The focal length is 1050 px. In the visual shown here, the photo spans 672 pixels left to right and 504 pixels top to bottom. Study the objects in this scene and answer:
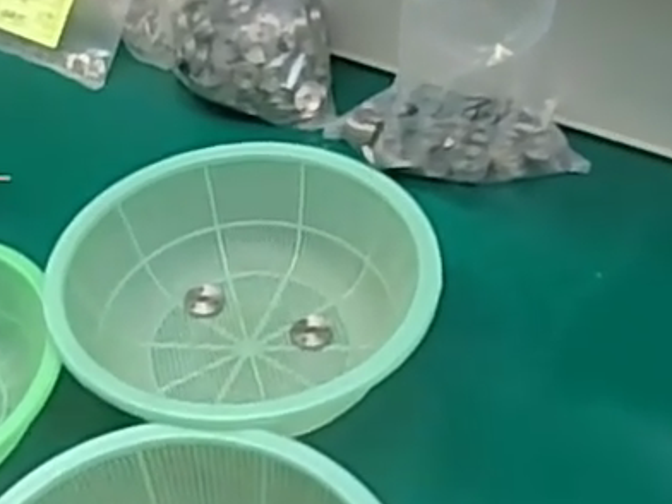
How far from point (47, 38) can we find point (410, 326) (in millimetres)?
411

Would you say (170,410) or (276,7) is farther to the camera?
(276,7)

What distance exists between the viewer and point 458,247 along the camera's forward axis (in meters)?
0.597

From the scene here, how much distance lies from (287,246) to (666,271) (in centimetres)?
19.8

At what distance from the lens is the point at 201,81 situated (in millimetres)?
667

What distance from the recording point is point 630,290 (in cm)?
57.5

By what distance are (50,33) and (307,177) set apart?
286mm

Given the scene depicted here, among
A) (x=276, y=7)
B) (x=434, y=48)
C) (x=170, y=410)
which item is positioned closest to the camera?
(x=170, y=410)

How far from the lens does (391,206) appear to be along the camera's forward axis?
1.800 ft

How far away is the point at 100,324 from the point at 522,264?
0.229 m

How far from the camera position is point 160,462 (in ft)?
1.479

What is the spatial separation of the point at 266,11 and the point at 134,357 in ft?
0.811

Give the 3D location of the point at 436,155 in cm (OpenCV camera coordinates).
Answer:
(5.8, -5.8, 64.1)

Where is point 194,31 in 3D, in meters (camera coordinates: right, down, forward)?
(-0.090, -0.140, 0.661)

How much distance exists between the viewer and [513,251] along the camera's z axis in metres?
0.596

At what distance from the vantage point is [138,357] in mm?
550

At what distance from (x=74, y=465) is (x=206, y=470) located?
0.057 m

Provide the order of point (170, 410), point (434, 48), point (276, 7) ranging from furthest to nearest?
point (276, 7) > point (434, 48) > point (170, 410)

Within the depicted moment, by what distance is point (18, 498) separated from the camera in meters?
0.424

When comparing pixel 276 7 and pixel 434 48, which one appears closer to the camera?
pixel 434 48

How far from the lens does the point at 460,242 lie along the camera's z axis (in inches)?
23.64

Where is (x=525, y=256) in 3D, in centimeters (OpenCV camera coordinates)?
(10.0, 0.2, 59.4)
